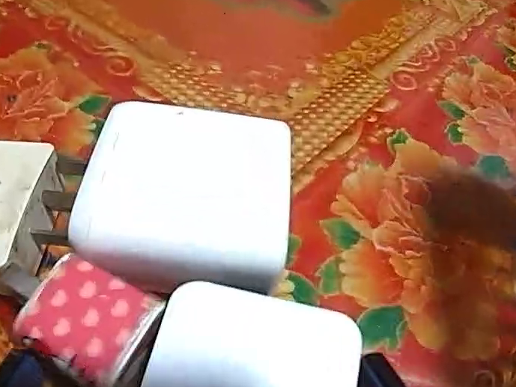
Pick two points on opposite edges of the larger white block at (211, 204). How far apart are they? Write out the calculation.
Actual span ≈ 5.7 cm
Endpoints: (79, 187), (289, 215)
Span in pixels = √((289 − 79)² + (215 − 187)²) = 212 px
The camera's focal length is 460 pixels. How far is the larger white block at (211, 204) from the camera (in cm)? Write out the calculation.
Distance from the camera = focal length × actual span / span in pixels = 460 × 5.7 / 212 = 12.4 cm
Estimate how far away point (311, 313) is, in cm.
10.2
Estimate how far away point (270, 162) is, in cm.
12.7
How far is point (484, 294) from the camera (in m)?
0.144
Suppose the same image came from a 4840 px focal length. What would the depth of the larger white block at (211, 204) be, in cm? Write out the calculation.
Distance from the camera = focal length × actual span / span in pixels = 4840 × 5.7 / 212 = 130.1 cm
